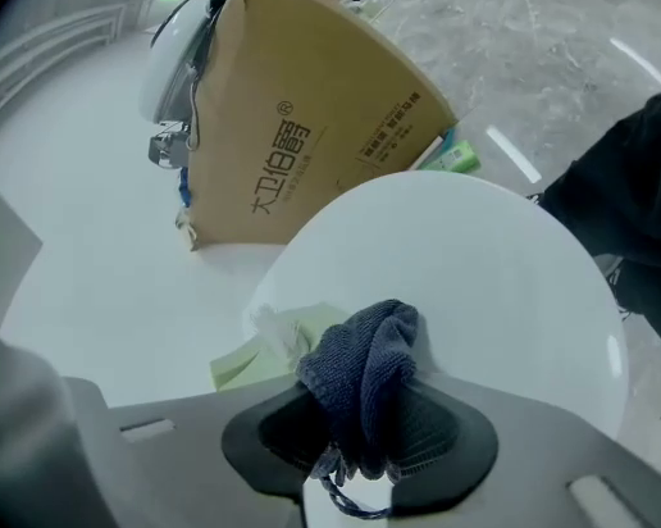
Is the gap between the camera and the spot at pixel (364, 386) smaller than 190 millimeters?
yes
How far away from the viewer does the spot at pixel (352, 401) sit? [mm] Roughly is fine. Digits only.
78
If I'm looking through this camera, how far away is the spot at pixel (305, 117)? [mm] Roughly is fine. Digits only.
393
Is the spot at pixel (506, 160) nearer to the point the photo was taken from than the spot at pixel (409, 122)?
yes
